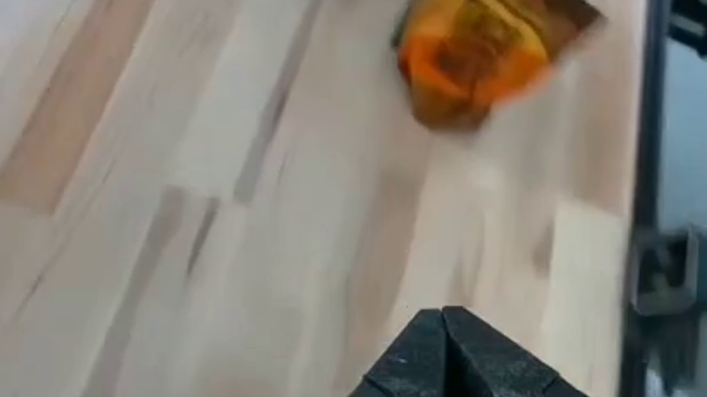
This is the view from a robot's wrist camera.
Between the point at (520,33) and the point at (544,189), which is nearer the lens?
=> the point at (520,33)
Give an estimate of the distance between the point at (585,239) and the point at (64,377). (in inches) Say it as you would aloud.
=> twelve inches
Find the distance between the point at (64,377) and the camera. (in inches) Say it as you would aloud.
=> ten inches
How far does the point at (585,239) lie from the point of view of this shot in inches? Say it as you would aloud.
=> thirteen inches
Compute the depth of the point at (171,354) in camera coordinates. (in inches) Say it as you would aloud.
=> ten inches
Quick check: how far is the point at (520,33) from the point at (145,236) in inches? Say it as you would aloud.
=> eight inches
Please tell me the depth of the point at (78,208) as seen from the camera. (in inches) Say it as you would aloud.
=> eleven inches
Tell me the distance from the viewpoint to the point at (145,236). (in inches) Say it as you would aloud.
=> eleven inches
